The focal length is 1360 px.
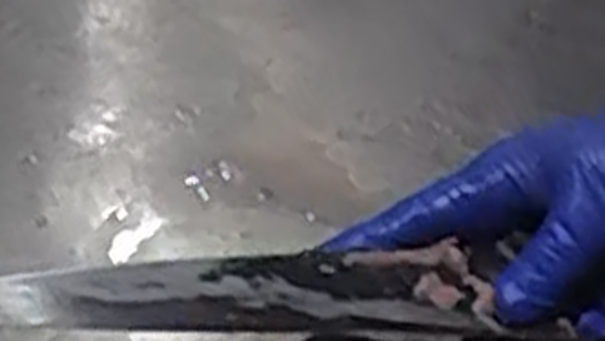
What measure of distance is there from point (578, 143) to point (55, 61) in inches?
11.12

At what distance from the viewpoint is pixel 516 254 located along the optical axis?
53.6 cm

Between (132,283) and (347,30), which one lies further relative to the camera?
(347,30)

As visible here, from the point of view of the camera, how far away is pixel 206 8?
731mm

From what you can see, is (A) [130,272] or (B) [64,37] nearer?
(A) [130,272]

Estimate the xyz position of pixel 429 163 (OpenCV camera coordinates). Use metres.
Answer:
(0.059, -0.003, 0.638)

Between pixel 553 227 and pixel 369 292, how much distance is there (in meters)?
0.074

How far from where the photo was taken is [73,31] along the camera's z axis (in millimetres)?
704

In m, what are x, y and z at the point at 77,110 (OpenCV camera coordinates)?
(-0.107, -0.029, 0.648)

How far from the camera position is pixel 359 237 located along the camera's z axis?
52.9 cm

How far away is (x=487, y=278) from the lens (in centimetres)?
53.5

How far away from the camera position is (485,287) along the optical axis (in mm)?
524

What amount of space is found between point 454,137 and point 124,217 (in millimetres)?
164

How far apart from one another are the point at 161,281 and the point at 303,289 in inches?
2.09

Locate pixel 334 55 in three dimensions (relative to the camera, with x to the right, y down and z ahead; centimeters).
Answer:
(1.6, -5.8, 68.7)

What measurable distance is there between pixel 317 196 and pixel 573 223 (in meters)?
0.137

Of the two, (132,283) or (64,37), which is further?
(64,37)

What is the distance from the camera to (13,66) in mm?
676

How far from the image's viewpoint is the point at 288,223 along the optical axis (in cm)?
60.2

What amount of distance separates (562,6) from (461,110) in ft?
0.362

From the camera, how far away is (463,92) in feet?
2.192
